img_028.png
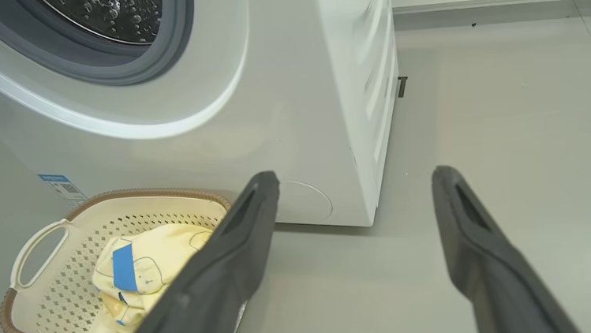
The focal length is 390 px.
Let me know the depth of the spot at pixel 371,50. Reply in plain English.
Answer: The camera is 55.0 cm from the spot at pixel 371,50.
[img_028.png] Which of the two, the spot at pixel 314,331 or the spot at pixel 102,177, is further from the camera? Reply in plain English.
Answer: Probably the spot at pixel 102,177.
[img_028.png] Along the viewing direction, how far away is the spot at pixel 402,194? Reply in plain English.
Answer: Close to 65.6 cm.
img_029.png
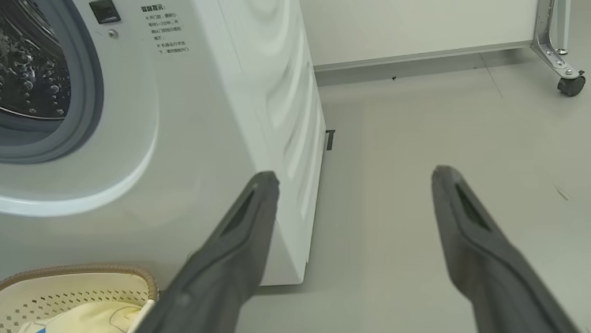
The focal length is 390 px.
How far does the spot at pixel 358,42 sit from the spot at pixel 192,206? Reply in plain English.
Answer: Somewhere around 66.4 cm.
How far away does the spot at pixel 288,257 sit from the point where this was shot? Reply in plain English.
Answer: It's 58.4 cm away.
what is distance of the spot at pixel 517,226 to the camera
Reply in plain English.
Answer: The spot at pixel 517,226 sits about 63.3 cm away.
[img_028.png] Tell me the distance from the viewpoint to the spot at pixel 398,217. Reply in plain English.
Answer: It's 63.0 cm away.
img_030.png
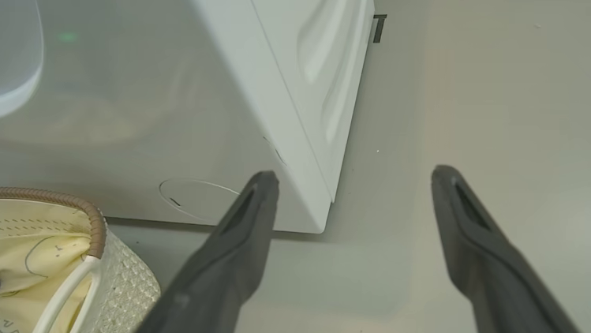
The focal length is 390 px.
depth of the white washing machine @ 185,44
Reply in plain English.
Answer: 23.0 cm.
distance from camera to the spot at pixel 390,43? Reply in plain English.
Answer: 62.1 cm or so.
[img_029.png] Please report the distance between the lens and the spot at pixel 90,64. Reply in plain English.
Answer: Looks like 42.3 cm.
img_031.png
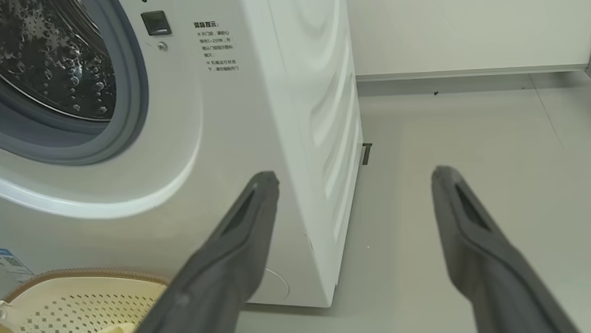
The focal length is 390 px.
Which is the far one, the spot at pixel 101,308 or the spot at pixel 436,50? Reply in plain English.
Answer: The spot at pixel 436,50, it's more distant.
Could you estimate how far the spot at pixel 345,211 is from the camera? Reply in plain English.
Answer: The camera is 69.9 cm from the spot at pixel 345,211.
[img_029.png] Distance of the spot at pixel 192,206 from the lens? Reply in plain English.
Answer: The camera is 53.0 cm from the spot at pixel 192,206.
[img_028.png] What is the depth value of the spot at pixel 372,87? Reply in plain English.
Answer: It's about 56.8 cm away.
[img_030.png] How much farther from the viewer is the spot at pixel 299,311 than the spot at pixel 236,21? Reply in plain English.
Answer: Approximately 19.0 cm.
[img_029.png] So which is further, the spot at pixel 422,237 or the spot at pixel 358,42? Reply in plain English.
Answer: The spot at pixel 358,42, it's more distant.
